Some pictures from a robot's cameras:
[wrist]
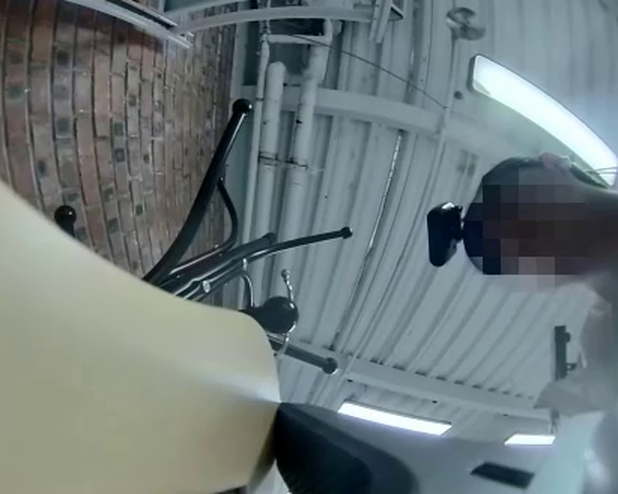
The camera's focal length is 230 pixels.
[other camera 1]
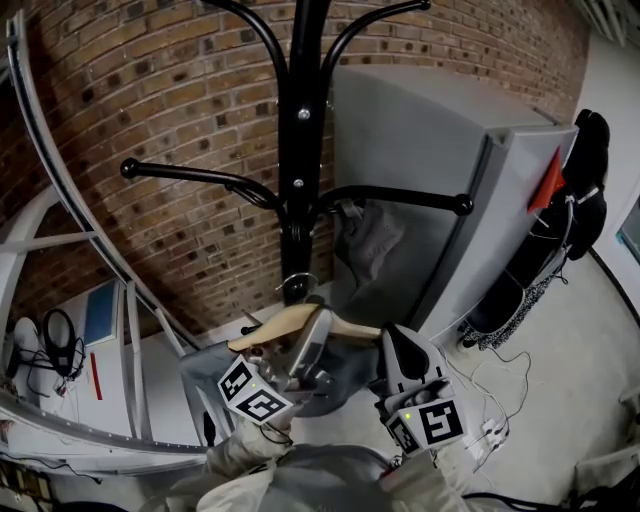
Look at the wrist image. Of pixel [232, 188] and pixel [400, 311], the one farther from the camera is pixel [400, 311].
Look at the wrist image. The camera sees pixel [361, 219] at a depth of 1.6 m.
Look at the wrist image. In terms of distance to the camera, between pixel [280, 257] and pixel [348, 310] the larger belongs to pixel [348, 310].
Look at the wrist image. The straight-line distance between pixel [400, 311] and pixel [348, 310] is 0.4 m.
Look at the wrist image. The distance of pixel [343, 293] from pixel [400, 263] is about 0.5 m.
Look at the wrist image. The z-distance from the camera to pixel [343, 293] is 1.8 m.
